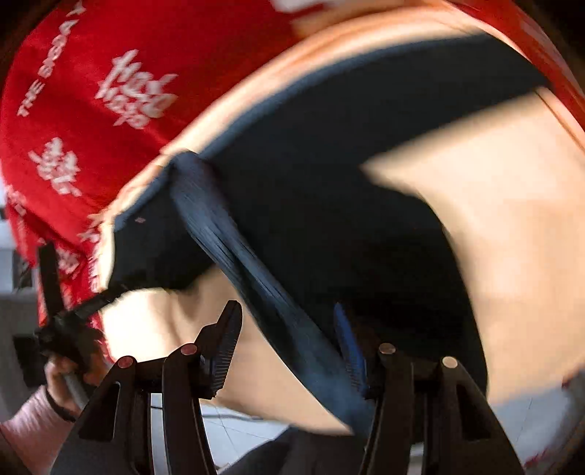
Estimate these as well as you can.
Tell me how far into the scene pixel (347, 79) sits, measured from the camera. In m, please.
I'd say 0.179 m.
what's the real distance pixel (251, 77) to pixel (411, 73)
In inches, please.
I get 8.9 in.
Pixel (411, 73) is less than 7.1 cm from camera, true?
No
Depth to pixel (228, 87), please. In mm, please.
That's 279 mm.
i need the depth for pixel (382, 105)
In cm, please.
16.1 cm.
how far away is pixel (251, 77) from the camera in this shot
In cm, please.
26.1 cm or so.
